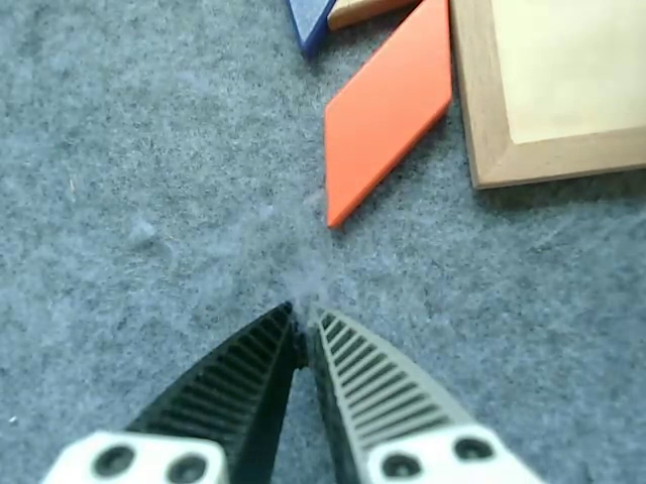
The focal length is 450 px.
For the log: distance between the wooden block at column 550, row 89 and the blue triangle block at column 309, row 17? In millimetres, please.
71 mm
